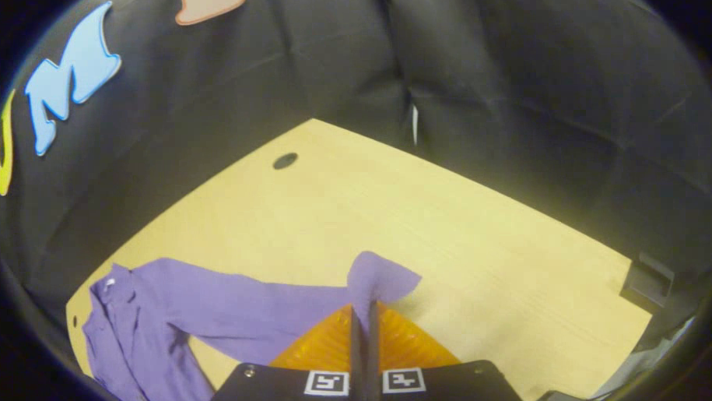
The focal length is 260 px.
In the depth comparison of the point at <323, 170> and the point at <327, 96>, the closer one is the point at <323, 170>.
By my estimate, the point at <377, 223> is 302 mm from the camera.
Looking at the point at <339, 74> and the point at <221, 61>, the one further back is the point at <339, 74>.
